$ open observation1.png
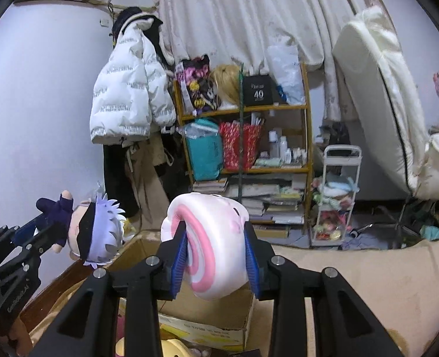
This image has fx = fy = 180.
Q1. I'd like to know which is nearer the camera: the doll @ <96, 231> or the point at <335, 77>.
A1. doll @ <96, 231>

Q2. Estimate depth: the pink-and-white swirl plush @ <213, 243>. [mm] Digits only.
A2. 93

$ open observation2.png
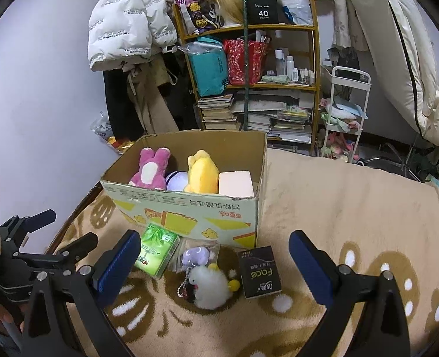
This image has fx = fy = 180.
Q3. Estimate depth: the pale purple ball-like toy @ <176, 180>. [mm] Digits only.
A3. 306

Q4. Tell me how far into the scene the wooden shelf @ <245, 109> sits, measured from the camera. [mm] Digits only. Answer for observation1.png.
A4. 833

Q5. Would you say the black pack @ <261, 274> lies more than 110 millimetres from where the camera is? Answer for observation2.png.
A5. yes

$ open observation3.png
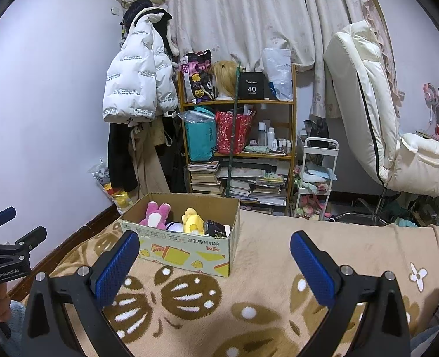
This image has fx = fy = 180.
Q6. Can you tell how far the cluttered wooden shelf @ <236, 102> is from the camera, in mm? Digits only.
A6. 934

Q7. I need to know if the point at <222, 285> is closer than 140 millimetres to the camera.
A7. no

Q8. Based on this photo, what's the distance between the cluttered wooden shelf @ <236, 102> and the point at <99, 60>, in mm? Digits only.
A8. 1093

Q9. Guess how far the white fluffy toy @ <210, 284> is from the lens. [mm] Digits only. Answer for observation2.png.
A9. 188

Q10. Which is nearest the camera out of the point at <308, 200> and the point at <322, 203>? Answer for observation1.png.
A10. point at <322, 203>

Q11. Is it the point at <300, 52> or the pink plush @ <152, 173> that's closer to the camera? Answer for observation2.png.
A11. pink plush @ <152, 173>

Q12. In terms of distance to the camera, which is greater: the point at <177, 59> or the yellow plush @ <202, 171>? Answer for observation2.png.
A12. point at <177, 59>

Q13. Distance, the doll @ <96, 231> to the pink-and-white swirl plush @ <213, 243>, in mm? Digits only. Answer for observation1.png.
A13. 132

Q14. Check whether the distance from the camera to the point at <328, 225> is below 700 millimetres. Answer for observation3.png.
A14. yes

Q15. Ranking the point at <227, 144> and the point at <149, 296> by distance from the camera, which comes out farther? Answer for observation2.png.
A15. point at <227, 144>

